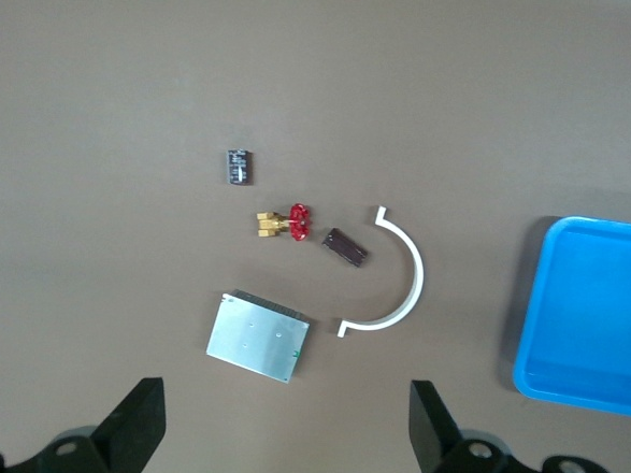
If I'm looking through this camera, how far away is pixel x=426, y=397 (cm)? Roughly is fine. 13 cm.
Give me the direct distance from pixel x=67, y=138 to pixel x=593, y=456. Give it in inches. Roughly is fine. 37 in.
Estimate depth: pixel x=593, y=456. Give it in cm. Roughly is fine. 62 cm.
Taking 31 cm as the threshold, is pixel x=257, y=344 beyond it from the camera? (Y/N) Y.
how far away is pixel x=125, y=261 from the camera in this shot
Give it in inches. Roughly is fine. 25 in.
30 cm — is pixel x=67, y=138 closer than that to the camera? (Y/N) N.
